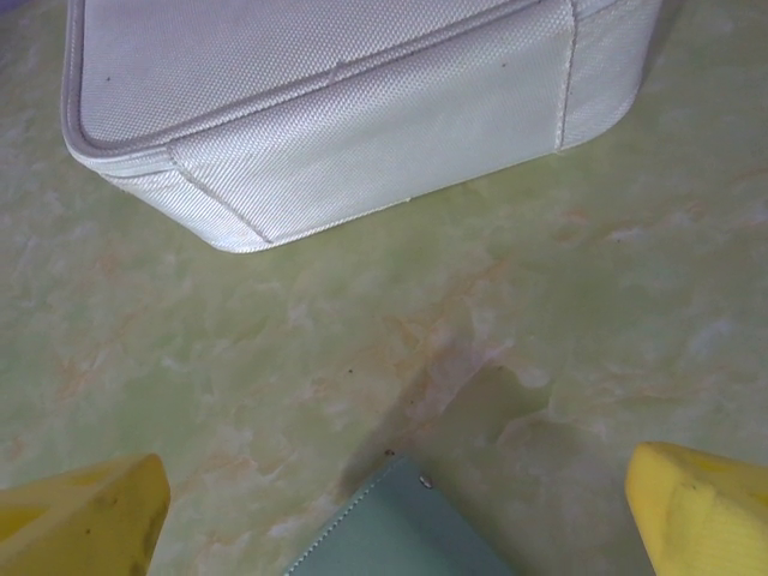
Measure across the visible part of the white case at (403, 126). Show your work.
Physical span ≈ 24.4 cm
Endpoints: (63, 126), (611, 126)
Span in the image = 611 - 63 = 548 px
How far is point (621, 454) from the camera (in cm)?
18.5
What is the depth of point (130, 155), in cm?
18.0
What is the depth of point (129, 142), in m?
0.183
